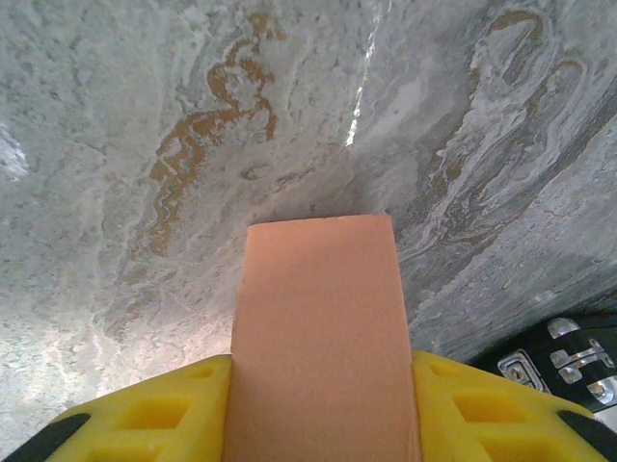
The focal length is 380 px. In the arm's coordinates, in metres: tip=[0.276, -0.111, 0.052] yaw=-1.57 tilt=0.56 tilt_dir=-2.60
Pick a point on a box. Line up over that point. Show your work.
Box: pixel (318, 336)
Going straight down, the gripper lands at: (275, 240)
Error right in the picture ≈ 0.001 m
Error up in the picture ≈ 0.013 m (measured in the arm's xy plane; from this camera angle, the point appears below the landing spot)
Picture right, in the arm's axes = (cos(yaw), sin(yaw)) = (cos(-1.57), sin(-1.57)) = (0.001, -1.000)
Picture up, in the arm's axes = (-sin(yaw), cos(yaw)) = (1.000, 0.001)
Move = error right * picture right + error up * picture up = 0.001 * (0.001, -1.000) + 0.013 * (1.000, 0.001) = (0.013, -0.001) m
Goal = tip + move = (0.276, -0.111) + (0.013, -0.001) = (0.289, -0.112) m
Length of the move = sqrt(0.013^2 + (-0.001)^2) = 0.013 m
Lined up to begin with (within 0.02 m)? 0.013 < 0.02, so yes
